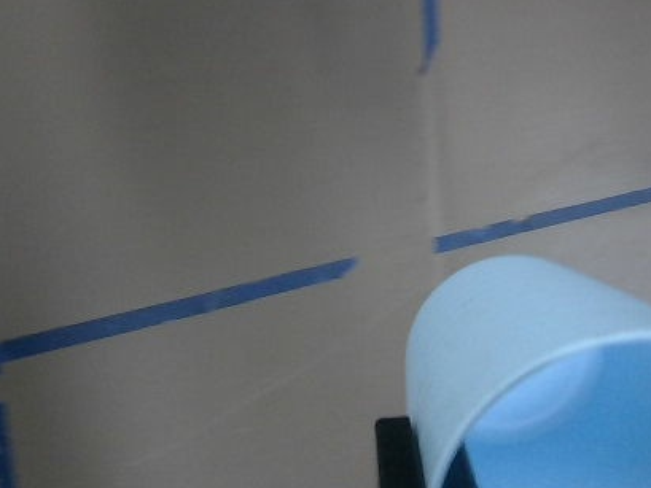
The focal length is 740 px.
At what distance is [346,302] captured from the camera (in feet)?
1.388

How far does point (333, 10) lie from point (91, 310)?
19.8cm

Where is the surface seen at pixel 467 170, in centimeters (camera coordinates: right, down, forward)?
(8.7, -4.5, 44.7)

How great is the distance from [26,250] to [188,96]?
0.105 metres

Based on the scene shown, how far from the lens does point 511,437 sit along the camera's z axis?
0.207 meters

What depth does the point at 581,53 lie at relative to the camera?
1.551 ft

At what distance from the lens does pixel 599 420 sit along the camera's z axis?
0.194 metres

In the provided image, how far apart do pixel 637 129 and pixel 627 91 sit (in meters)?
0.029

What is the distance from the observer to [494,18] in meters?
0.438

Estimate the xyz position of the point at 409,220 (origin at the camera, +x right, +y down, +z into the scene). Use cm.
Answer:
(5.0, -1.4, 43.4)

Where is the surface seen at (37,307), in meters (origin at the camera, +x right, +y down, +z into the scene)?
(-0.133, 0.029, 0.351)

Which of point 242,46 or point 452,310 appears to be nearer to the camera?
point 452,310

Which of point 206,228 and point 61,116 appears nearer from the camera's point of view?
point 61,116

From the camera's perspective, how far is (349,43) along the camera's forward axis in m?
0.399

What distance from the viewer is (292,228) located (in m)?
0.401

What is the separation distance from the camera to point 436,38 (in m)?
0.423

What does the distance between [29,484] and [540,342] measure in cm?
30.5

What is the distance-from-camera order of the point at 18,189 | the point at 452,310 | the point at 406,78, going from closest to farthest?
the point at 452,310 → the point at 18,189 → the point at 406,78

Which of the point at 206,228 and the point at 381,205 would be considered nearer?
the point at 206,228

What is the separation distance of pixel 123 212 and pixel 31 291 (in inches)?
2.15

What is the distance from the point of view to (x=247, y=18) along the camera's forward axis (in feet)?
1.219

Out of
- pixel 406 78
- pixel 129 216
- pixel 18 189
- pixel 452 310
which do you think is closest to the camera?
pixel 452 310

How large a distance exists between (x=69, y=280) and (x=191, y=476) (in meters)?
0.124
